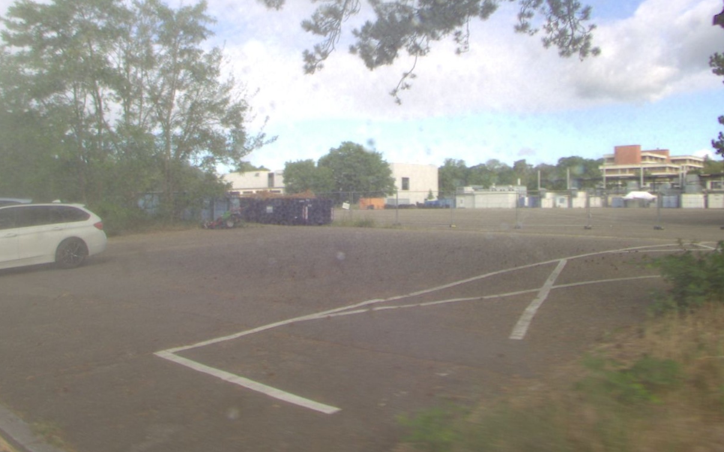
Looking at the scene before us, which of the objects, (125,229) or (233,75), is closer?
(125,229)

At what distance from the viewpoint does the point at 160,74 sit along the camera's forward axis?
2232 centimetres

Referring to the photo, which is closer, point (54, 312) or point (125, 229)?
point (54, 312)

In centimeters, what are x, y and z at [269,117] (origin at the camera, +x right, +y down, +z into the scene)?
(-408, -462, 2560)

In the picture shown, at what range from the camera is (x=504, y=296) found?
8701mm

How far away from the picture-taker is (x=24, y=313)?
7900 mm

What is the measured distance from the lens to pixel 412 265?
11975 mm

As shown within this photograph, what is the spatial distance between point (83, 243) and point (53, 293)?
3.68 m

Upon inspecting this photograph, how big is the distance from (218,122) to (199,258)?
46.4ft

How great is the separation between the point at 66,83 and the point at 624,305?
2001 cm

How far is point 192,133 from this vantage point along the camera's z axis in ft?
86.1

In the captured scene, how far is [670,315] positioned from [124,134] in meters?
19.5

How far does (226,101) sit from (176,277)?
15426mm

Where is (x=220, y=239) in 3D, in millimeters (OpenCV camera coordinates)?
(-4740, 433, 19349)

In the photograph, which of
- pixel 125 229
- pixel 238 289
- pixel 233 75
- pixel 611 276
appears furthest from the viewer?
pixel 233 75

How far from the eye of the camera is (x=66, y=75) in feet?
61.9

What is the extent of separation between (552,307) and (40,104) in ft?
68.6

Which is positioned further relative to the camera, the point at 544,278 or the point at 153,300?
the point at 544,278

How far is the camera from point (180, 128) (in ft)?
80.6

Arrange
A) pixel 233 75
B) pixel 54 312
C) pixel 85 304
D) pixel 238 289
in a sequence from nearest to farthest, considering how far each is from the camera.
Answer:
pixel 54 312
pixel 85 304
pixel 238 289
pixel 233 75

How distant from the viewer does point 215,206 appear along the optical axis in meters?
28.9

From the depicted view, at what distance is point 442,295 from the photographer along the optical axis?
888 centimetres

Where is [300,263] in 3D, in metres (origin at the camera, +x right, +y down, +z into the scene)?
(-1.34, 0.77, 12.61)
